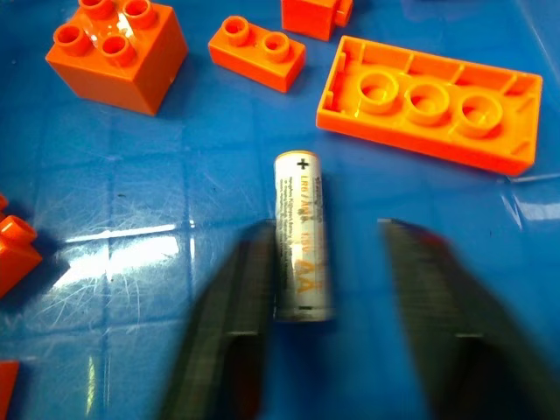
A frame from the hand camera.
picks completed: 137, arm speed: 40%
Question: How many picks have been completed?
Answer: 137 picks have been completed.

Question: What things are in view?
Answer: Orange toy bricks, an AA battery, a blue surface, gripper fingers

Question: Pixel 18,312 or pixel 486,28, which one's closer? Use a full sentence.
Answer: Between pixel 486,28 and pixel 18,312, the lens is nearest to pixel 18,312.

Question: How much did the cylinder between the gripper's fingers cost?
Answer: I can't tell from the photo what it cost.

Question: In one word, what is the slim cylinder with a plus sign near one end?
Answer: Battery

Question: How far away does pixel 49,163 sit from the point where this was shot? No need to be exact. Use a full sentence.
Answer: In this image, the depth of pixel 49,163 is roughly 0.12 m.

